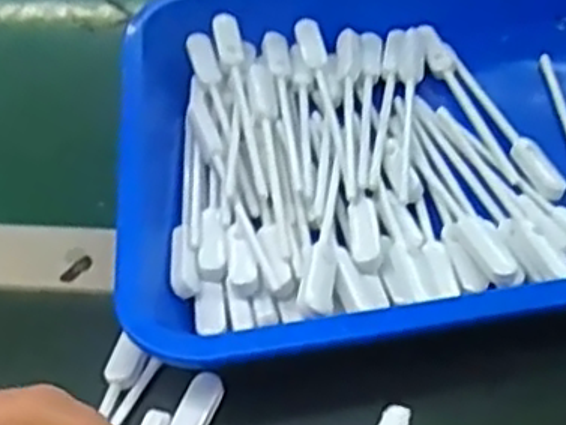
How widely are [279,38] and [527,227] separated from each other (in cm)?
20.7

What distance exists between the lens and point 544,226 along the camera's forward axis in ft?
1.389

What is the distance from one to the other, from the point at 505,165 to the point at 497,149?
0.014 m

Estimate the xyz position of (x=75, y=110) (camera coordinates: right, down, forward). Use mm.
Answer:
(-137, -68, 620)

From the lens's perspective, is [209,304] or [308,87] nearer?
[209,304]

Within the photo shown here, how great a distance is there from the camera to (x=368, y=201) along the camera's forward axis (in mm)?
443

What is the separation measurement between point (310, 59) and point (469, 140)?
0.370 ft

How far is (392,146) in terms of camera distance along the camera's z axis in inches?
18.52

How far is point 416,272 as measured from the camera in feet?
1.335

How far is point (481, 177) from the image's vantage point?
0.452 m

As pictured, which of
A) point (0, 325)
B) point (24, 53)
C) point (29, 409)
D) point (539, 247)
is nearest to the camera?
point (29, 409)

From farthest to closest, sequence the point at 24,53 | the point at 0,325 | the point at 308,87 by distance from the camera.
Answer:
the point at 24,53
the point at 308,87
the point at 0,325

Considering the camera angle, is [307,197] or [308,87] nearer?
[307,197]

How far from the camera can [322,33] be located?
21.11 inches

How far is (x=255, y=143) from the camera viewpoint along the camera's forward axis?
18.67 inches

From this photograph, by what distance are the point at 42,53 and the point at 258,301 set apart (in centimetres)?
30.9

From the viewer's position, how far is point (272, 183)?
455 mm

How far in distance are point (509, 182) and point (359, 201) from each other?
0.081 m

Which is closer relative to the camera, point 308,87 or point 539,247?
point 539,247

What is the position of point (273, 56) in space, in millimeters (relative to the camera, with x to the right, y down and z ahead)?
(-3, -91, 525)

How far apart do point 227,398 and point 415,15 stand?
278mm

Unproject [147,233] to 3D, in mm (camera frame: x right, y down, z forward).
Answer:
(-64, 11, 432)

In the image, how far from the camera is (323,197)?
0.446 metres
